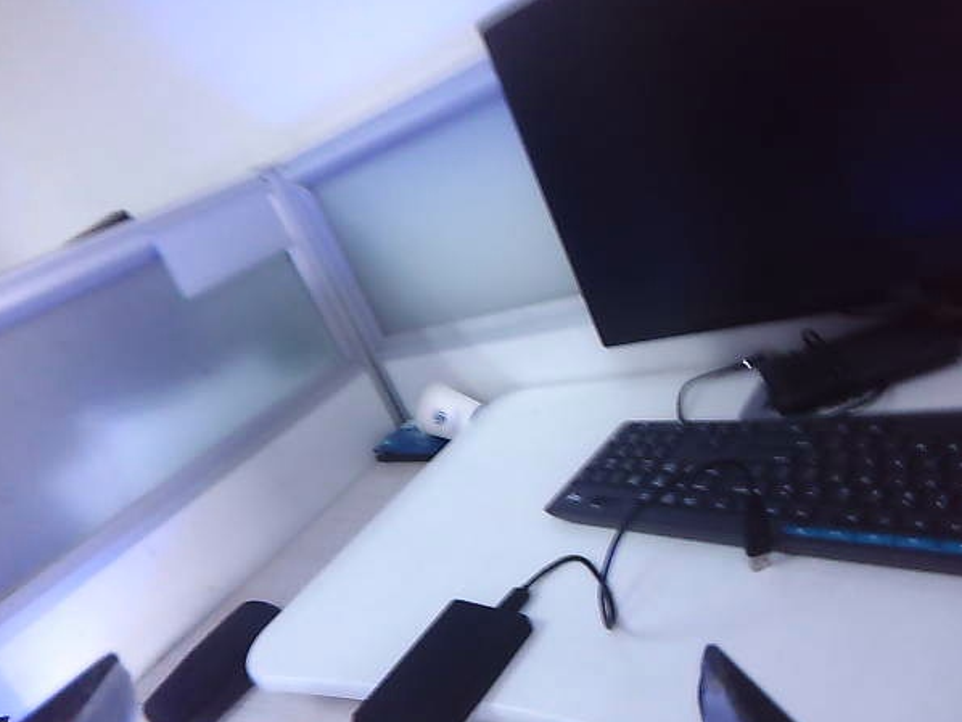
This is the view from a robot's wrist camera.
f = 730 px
### If I tell a helper to swap the white platform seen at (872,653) with the portable hard drive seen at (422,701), in which direction would they carry the white platform across the image, right or left?
left

### If the gripper closed right now aiming at the white platform, on which side of the white platform, from the camera's view, would the gripper close, right or left?
left

